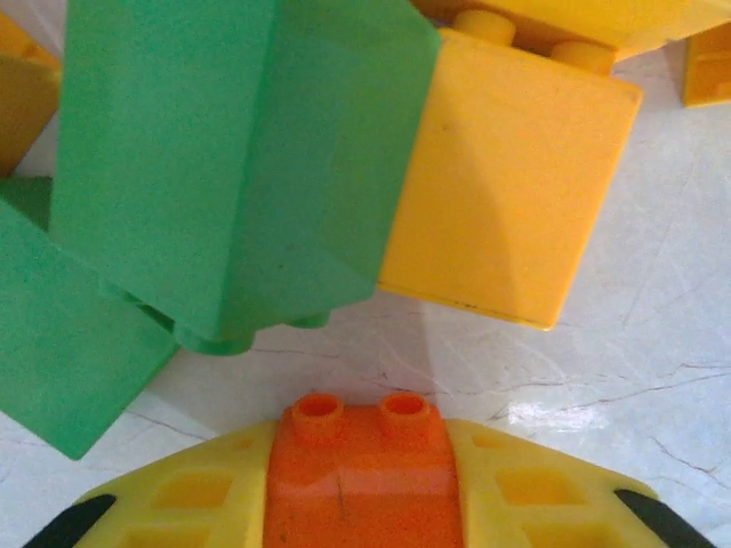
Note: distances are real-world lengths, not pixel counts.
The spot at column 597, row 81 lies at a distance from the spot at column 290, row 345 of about 6.8 centimetres.
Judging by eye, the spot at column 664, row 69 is 7.6 centimetres from the camera.
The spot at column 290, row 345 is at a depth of 8.9 centimetres.
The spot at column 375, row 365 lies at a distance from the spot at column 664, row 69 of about 7.4 centimetres.
